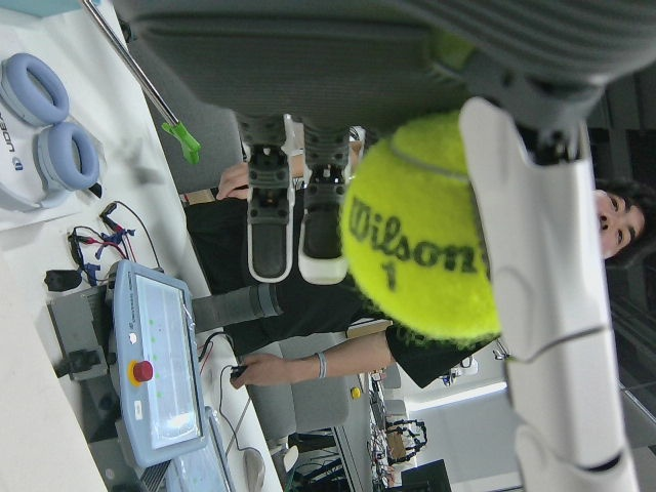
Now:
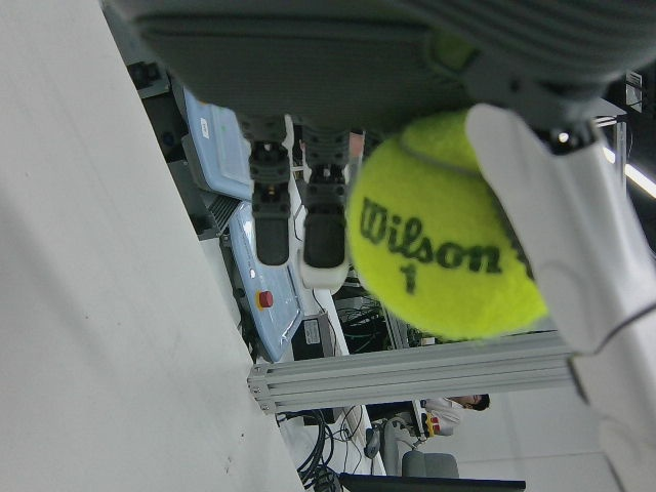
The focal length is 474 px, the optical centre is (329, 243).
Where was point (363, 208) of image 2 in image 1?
moved
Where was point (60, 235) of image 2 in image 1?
out of view
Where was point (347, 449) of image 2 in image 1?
out of view
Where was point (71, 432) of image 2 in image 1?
out of view
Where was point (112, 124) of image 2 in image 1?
[42, 459]
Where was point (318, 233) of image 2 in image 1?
moved
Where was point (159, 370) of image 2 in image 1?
out of view
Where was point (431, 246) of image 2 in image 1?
moved
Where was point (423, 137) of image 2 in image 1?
moved
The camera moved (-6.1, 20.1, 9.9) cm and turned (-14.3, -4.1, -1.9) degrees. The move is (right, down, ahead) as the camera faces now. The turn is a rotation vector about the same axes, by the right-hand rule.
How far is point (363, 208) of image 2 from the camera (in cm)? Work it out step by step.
Match in image 1: it moved, so can't triangulate
Estimated depth ≈ 10.8 cm
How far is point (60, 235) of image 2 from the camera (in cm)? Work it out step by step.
Match in image 1: out of view, so can't triangulate
Estimated depth ≈ 37.4 cm
